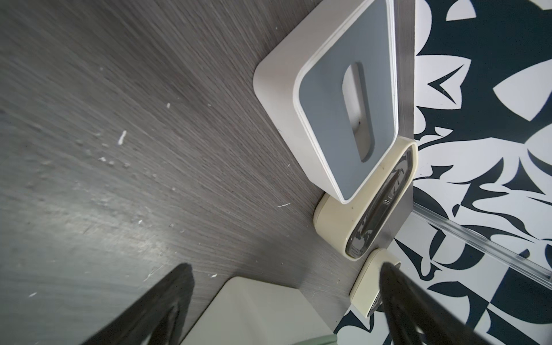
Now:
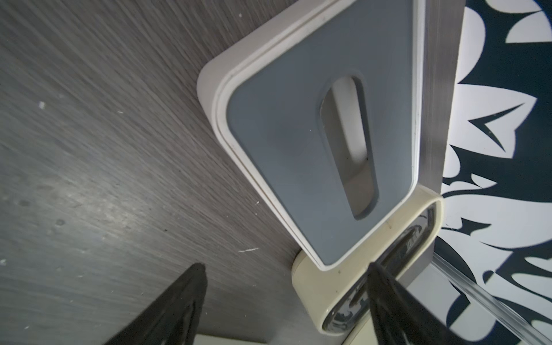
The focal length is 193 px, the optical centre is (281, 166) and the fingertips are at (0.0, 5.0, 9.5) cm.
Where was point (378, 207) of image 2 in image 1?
[375, 152]
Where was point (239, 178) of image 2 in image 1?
[277, 146]
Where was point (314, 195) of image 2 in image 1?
[339, 143]
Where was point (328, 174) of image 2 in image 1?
[346, 130]
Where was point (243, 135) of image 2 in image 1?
[305, 105]
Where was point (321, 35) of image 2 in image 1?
[340, 38]
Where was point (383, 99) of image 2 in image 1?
[374, 73]
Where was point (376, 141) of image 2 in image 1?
[371, 104]
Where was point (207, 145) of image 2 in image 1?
[258, 123]
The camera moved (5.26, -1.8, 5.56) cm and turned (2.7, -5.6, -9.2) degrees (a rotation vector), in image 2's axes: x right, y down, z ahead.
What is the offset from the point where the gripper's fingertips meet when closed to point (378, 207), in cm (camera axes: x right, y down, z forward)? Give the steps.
Match in image 1: (375, 152)
Lens distortion: small, but non-square pixels can throw off triangulation
Depth by eye ~ 16.1 cm
Right of the camera ~ 8.1 cm
Down from the camera ~ 3.2 cm
Offset = (right, down, depth) - fingertips = (8.1, 3.2, 16.1) - (0.0, 5.0, 9.5) = (8.1, -1.8, 6.6) cm
If I closed now, would that point be between the fingertips? no
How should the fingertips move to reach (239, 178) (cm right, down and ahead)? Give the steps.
Match in image 1: (277, 146)
Lens distortion: small
With the camera's turn undone = (277, 146) rotated by (-2.7, 5.6, 9.2) degrees = (298, 156)
Disparity in x = 298 - 239 = 59 px
Pixels from centre = 298 - 281 = 17 px
Depth = (focal length * move right - pixels from centre * move ahead) / disparity = (193 * 5.26 - 17 * 5.56) / 59 = (1015.18 - 94.52) / 59 = 920.66 / 59 = 15.6 cm
Right of the camera = (x - centre x) * depth / focal length = (239 - 281) * 15.6 / 193 = -3.4 cm
Down from the camera = (y - centre y) * depth / focal length = (178 - 166) * 15.6 / 193 = 1.0 cm
Offset = (right, down, depth) - fingertips = (-3.4, 1.0, 15.6) - (0.0, 5.0, 9.5) = (-3.4, -4.0, 6.1) cm
If I closed now, would that point be between the fingertips? no
